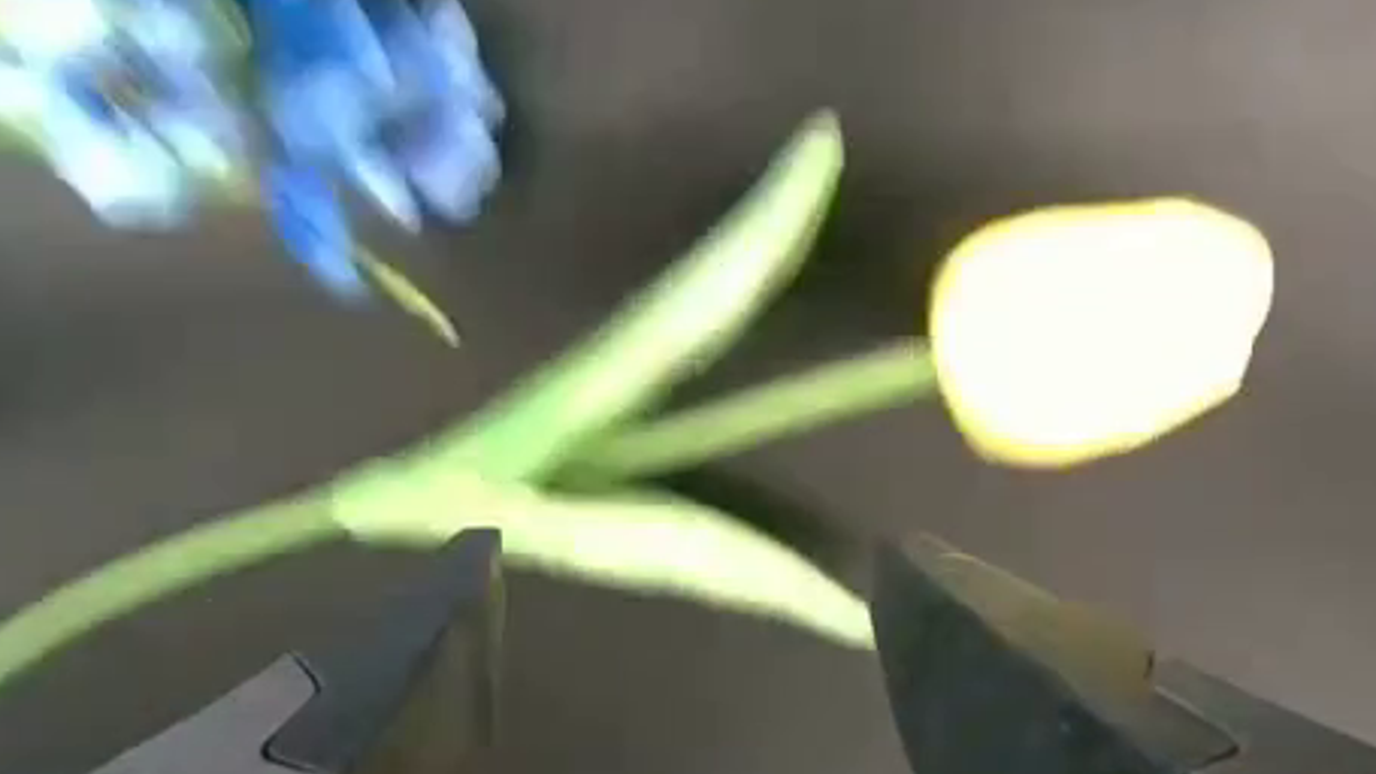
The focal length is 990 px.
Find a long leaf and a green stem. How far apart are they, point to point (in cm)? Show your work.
Long leaf: pixel (688, 315), depth ≈ 17.5 cm
Green stem: pixel (848, 388), depth ≈ 18.5 cm
Gap in the image plane ≈ 3.3 cm
Depth gap = 18.5 − 17.5 = 1.0 cm
Straight-line distance = √(gap in the image plane² + depth gap²) = √(3.3² + 1.0²) = 3.4 cm
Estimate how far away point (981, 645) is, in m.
0.082
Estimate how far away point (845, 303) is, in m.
0.179
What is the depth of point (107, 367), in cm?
21.4
